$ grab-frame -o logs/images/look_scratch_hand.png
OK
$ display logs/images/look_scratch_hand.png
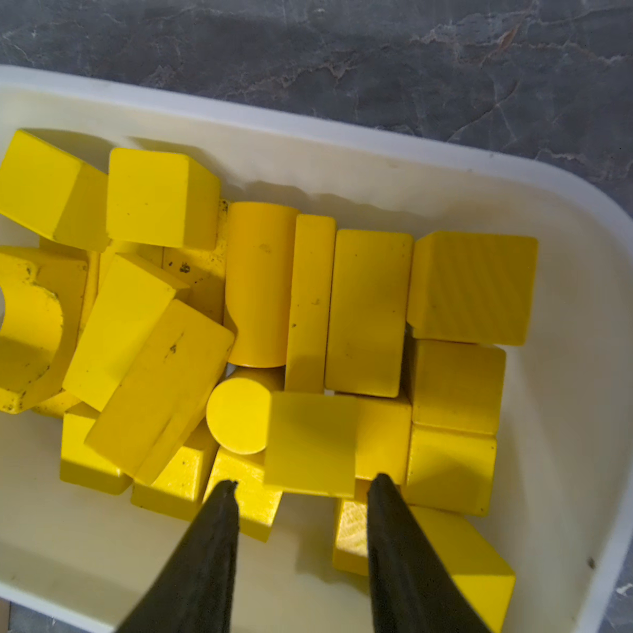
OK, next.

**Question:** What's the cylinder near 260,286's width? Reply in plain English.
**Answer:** roughly 0.027 meters

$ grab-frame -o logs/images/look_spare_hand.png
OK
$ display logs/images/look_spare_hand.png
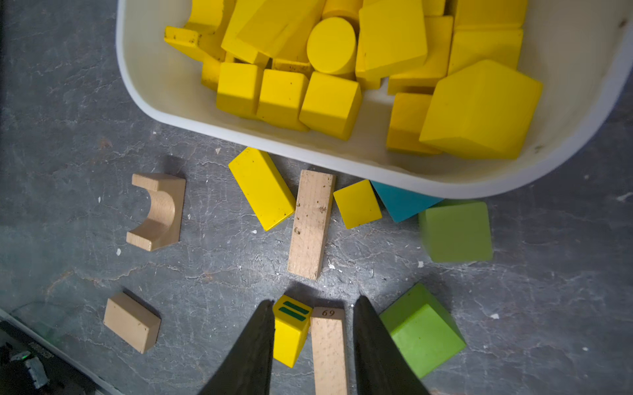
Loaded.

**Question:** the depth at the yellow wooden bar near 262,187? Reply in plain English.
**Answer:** Close to 0.174 meters.

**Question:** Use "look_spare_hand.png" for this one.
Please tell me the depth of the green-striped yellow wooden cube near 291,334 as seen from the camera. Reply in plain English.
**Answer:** 0.157 meters, roughly.

